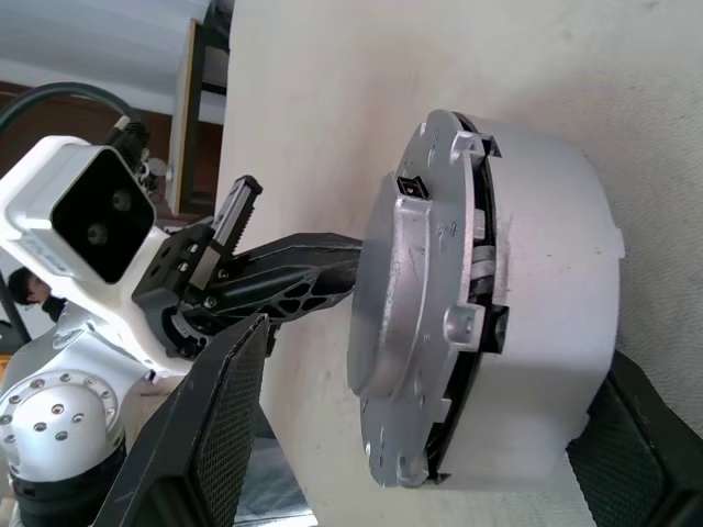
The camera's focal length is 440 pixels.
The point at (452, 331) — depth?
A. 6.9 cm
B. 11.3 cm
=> A
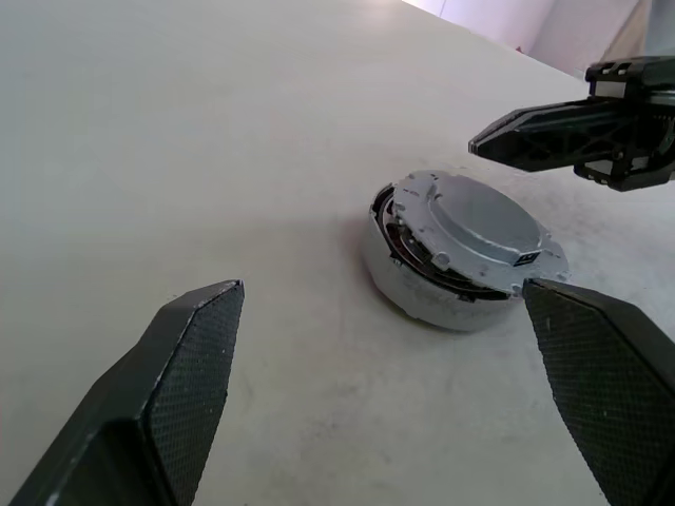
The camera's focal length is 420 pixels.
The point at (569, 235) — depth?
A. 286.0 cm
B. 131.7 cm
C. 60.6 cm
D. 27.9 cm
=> D
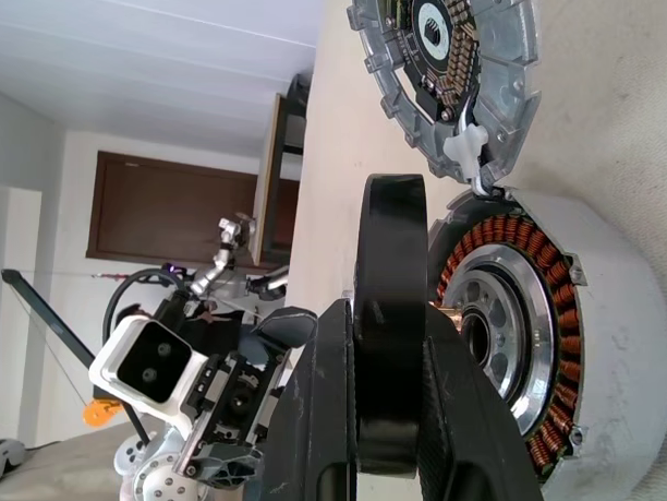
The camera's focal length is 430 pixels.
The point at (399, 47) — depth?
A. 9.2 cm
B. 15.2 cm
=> B
